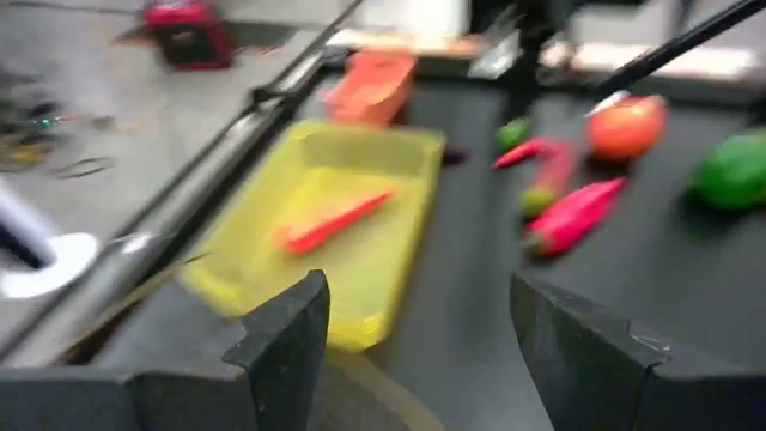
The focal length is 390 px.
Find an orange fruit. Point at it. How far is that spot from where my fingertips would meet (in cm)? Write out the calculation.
Where the fingertips would meet: pixel (422, 286), depth ≈ 11.0 cm
Orange fruit: pixel (626, 125), depth ≈ 46.8 cm
Forward = object depth - fingertip depth = 46.8 - 11.0 = 35.8 cm
Right of the fingertips ≈ 28.2 cm
Down from the fingertips ≈ -13.3 cm
Total distance = √(forward² + right² + down²) = √(35.8² + 28.2² + (-13.3)²) = 47.5 cm
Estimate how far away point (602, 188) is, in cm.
42.7
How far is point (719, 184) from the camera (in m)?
0.418
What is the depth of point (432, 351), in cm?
34.9
